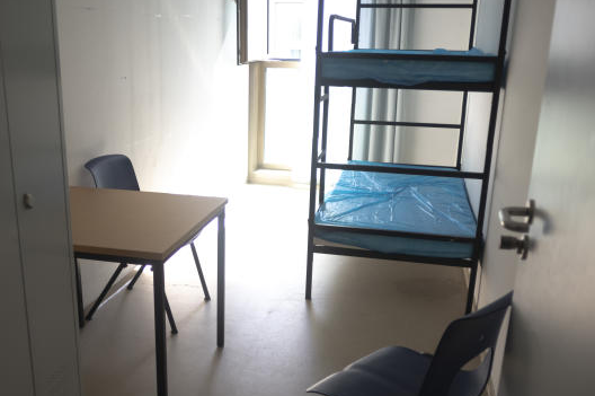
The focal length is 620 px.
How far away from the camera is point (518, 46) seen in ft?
9.21

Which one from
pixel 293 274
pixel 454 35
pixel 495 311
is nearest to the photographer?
pixel 495 311

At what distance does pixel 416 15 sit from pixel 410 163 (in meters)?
1.27

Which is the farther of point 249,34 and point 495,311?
point 249,34

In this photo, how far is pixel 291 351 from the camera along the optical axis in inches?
109

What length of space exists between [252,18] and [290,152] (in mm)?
1324

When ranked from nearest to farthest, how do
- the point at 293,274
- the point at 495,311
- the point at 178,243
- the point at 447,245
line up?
the point at 495,311 < the point at 178,243 < the point at 447,245 < the point at 293,274

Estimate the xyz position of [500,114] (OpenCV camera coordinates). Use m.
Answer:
(1.00, -0.40, 3.19)

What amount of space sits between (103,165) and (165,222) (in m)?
0.92

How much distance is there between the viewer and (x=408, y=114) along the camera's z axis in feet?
18.1

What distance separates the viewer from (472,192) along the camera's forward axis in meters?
3.93

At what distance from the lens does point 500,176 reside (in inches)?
119

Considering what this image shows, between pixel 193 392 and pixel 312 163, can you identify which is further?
pixel 312 163

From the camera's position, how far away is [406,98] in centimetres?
545

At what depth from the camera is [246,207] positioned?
5.28 metres

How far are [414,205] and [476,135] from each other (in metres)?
0.82

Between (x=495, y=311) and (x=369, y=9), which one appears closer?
(x=495, y=311)

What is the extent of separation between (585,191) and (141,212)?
5.96ft

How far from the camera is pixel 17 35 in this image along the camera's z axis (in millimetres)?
1574

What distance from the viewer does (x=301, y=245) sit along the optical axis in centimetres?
433

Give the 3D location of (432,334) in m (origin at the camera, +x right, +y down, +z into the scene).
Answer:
(0.65, 0.67, 3.03)

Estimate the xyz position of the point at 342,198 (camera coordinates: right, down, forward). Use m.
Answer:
(0.26, 0.01, 3.76)

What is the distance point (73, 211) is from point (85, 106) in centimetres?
83
